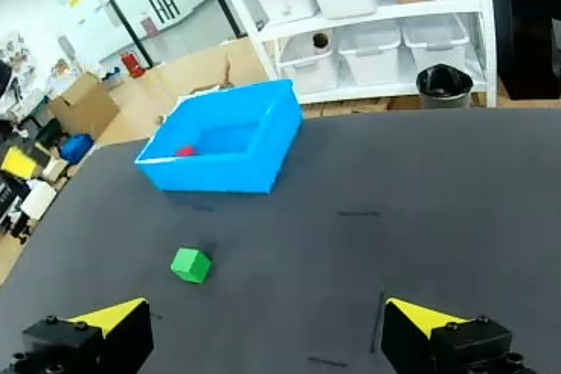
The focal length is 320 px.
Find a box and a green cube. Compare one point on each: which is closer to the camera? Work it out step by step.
Box: at (224, 167), depth ≈ 39.9 cm
Green cube: at (189, 267), depth ≈ 34.4 cm
Comparison: 34.4 < 39.9
Closer to the camera: green cube
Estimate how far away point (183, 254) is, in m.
0.36
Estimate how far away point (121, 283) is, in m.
0.41
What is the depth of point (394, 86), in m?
1.42
